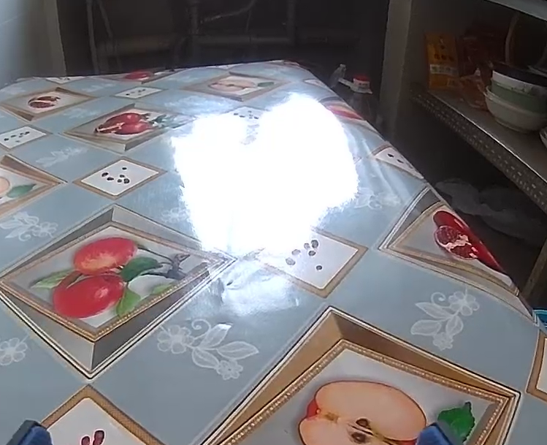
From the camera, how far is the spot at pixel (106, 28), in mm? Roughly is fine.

1578 mm

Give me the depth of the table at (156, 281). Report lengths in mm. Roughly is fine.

296 mm

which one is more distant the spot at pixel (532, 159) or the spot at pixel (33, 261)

the spot at pixel (532, 159)

